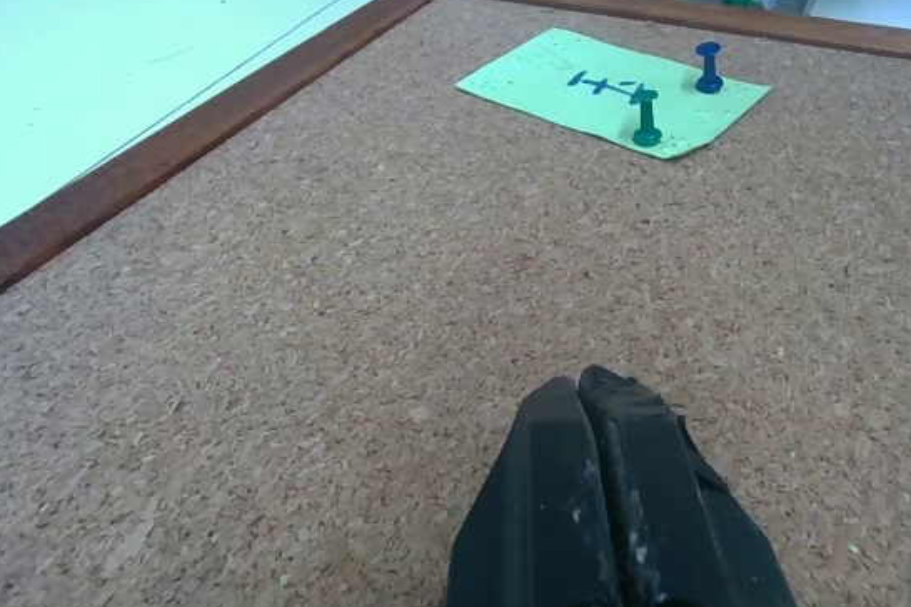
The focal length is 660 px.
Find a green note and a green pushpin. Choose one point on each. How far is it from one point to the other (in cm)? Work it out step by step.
Green note: at (548, 79), depth ≈ 19.3 cm
Green pushpin: at (648, 135), depth ≈ 16.5 cm
Difference across the image ≈ 3.5 cm
Depth difference = 19.3 − 16.5 = 2.8 cm
Distance = √(difference across the image² + depth difference²) = √(3.5² + 2.8²) = 4.5 cm
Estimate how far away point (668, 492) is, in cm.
6.7
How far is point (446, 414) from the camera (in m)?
0.11
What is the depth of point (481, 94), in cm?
18.8
